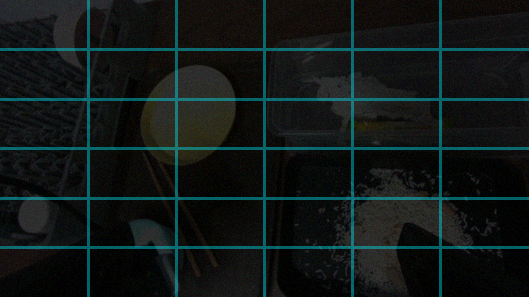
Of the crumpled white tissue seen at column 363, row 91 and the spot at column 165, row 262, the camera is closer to the spot at column 165, row 262.
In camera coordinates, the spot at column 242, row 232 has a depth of 40.1cm.
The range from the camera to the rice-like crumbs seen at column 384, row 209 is 35.5cm.
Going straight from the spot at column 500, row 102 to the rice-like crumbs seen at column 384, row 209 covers 20.8cm.
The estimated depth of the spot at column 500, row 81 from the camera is 35.6cm.
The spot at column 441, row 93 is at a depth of 37.4cm.
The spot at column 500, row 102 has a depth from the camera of 34.9cm.
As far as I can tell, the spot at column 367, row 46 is 35.4cm from the camera.
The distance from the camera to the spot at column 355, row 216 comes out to 36.3cm.
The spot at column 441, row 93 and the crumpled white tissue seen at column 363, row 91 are 10.8cm apart.
